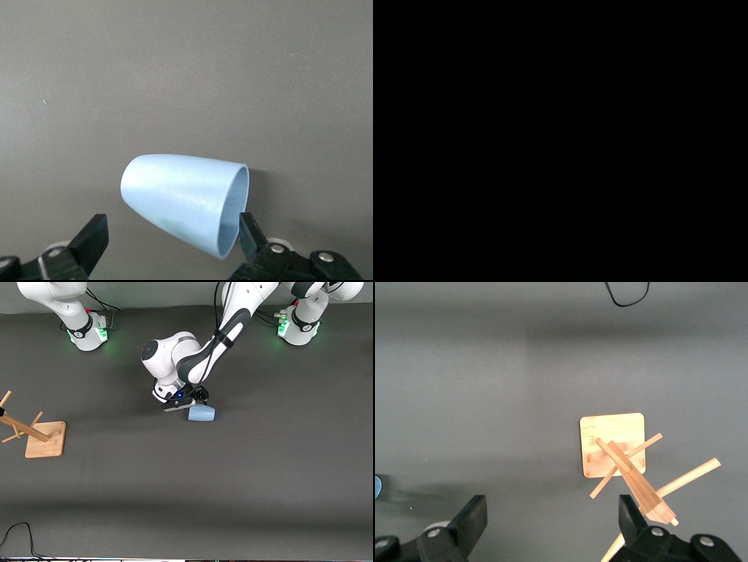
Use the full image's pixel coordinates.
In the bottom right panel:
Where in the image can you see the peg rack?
[626, 456]

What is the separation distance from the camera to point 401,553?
9.9 centimetres

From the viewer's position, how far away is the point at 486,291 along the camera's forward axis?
1.824ft

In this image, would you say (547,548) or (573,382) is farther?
(547,548)

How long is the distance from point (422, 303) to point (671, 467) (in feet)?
2.52

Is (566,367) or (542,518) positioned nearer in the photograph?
(566,367)

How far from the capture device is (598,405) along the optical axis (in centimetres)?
57.9

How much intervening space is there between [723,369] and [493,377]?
580mm

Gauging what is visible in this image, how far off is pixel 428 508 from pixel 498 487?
0.21m

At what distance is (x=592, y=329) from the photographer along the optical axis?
1.830ft

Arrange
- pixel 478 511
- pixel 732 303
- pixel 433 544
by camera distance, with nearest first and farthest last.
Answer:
pixel 433 544 → pixel 478 511 → pixel 732 303

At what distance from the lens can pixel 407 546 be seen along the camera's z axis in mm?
103

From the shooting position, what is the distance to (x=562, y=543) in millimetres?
628

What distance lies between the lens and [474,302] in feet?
1.84

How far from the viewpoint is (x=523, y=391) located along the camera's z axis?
581 millimetres

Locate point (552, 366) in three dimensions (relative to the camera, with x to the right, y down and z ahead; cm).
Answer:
(-2.6, -14.3, 57.1)

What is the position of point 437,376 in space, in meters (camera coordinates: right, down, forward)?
(-0.328, -0.122, 0.584)

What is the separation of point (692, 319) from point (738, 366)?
16.2 centimetres
